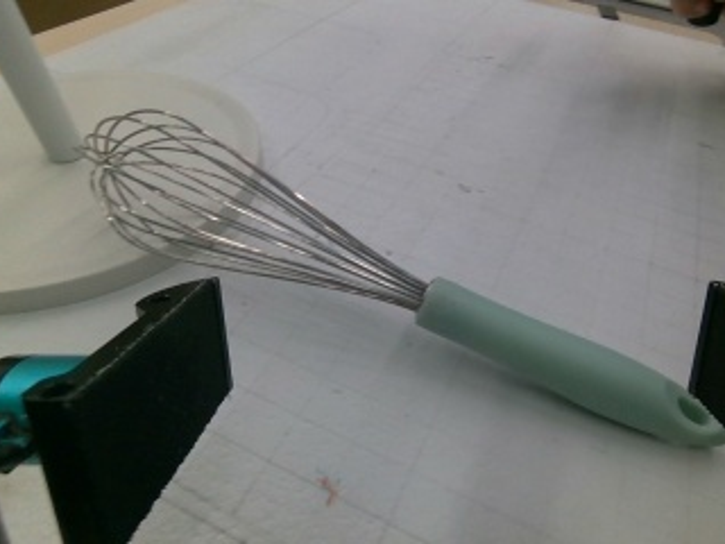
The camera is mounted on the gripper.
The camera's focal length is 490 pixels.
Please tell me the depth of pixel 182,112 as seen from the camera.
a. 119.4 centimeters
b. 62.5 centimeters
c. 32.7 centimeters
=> c
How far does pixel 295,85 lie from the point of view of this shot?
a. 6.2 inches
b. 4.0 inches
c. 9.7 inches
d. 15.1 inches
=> d
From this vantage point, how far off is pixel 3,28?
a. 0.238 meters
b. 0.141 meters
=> a
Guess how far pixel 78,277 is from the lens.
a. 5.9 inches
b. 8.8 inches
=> b
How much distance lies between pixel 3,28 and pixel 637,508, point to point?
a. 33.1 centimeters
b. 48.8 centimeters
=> a
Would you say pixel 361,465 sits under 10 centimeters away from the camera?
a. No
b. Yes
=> a
